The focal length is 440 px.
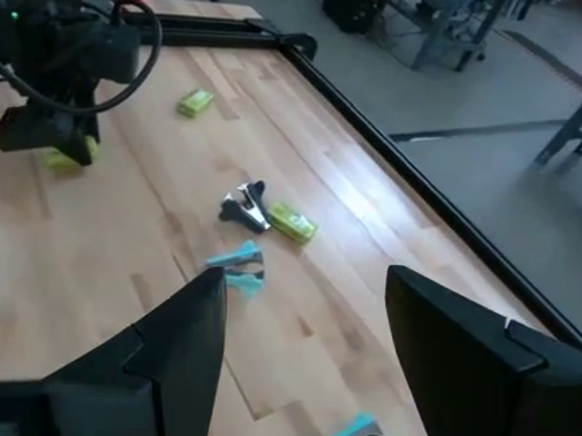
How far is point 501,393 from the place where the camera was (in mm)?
64

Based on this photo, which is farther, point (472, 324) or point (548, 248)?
point (548, 248)

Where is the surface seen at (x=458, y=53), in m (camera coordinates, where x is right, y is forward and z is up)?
(1.390, 3.679, 1.370)

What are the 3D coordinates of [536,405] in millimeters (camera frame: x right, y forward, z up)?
(31, 57, -24)

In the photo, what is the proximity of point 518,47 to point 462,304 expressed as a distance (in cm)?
527.1

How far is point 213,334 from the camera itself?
8.8 cm

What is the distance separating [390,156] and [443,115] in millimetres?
2572

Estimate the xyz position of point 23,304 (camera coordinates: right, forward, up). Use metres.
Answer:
(-0.206, 0.330, -0.067)

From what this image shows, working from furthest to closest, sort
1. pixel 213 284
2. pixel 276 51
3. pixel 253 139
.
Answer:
1. pixel 276 51
2. pixel 253 139
3. pixel 213 284

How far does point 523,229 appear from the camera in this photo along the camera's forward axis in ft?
7.562

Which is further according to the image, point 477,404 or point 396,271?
point 396,271

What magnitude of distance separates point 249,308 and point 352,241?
16.3 cm

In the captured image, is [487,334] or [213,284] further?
[213,284]

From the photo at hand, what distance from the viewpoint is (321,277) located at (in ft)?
1.476

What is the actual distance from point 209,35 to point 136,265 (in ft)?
1.596

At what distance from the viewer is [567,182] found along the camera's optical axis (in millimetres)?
2837

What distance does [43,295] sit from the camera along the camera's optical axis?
34.1 centimetres

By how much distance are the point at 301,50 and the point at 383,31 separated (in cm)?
323.9

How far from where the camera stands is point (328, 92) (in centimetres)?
73.3

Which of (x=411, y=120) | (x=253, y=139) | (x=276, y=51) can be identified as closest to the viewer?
(x=253, y=139)

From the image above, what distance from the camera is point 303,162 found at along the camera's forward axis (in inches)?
22.99

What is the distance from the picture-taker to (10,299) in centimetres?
32.9

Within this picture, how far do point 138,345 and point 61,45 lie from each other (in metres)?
0.361
